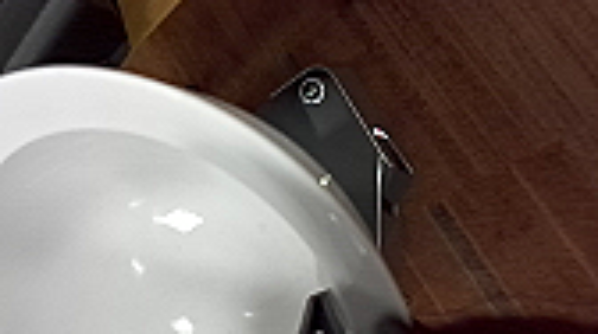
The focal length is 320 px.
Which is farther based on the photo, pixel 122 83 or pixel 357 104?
pixel 357 104

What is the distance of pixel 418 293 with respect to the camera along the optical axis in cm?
94.6

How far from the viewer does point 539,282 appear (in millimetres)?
817

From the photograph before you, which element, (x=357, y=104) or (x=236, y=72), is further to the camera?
(x=236, y=72)

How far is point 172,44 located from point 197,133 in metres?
1.198

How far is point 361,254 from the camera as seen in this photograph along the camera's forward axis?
124mm

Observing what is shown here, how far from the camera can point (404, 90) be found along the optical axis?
2.865 feet

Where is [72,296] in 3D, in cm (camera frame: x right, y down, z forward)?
(-11.7, 6.8, 16.7)

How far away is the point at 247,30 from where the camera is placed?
1033 mm

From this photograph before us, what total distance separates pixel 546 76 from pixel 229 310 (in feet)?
2.917

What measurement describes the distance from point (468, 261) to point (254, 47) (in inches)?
35.19

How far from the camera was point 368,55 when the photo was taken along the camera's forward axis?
0.896 m

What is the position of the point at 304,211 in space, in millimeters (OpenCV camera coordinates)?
(2, 18, 129)

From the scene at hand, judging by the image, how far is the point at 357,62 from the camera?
91.1cm

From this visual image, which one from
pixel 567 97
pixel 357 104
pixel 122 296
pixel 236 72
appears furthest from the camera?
pixel 236 72

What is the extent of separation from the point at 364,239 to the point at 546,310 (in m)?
0.909

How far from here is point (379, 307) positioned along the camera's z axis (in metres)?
0.124
